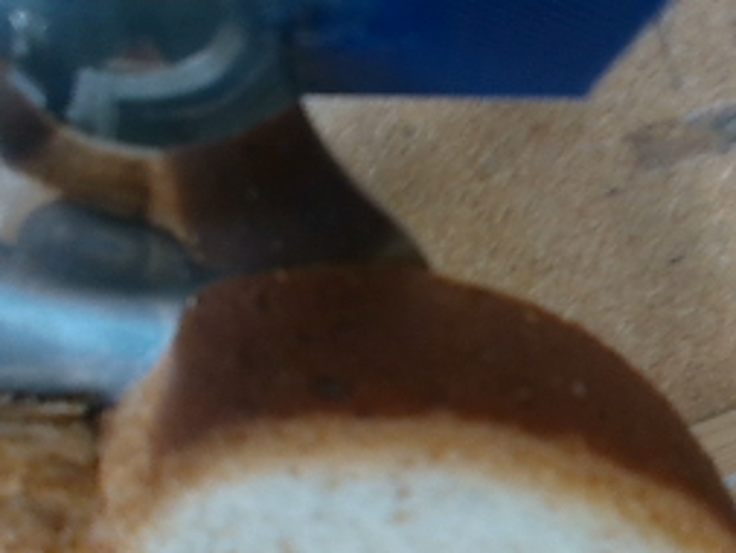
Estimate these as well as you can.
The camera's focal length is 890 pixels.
Query: What depth does the camera see point column 638, row 80 at?
Result: 22.0cm.
Query: Estimate the camera's range to point column 533, row 187.
Result: 22.8cm.
Query: Point column 714, row 403 closer than 10cm to the lens? (Y/N)
Result: N.
Query: What's the distance from my viewpoint to point column 597, row 135?
Result: 22.4cm.
Query: How long would a straight line from point column 638, row 80 to point column 426, row 149 be?
Result: 5.5cm.
Query: Please estimate how far point column 533, row 187 lies from point column 597, row 135.
Result: 2.0cm.
